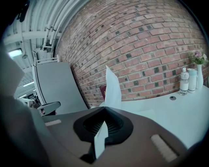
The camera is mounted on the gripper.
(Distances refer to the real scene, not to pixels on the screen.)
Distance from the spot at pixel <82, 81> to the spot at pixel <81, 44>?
21 inches.
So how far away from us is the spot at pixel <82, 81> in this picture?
29 inches.
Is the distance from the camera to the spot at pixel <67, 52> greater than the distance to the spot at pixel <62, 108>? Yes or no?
Yes.
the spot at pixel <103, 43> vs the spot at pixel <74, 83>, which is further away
The spot at pixel <74, 83>.
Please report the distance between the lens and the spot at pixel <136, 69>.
14 inches.
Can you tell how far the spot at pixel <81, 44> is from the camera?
21 inches.
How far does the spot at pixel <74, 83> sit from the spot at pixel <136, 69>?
32 inches.
